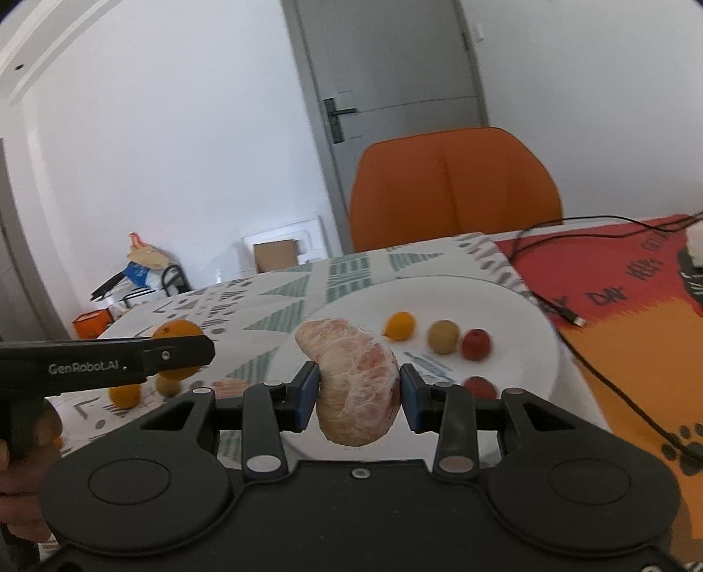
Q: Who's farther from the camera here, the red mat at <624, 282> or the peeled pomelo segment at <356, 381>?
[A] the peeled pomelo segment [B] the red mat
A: B
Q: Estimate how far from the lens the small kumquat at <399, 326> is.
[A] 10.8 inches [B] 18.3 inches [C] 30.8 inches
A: A
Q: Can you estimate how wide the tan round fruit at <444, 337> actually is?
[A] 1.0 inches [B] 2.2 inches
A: A
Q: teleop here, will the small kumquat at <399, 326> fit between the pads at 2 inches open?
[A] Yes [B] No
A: A
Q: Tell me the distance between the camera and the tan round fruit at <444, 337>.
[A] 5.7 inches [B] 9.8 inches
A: B
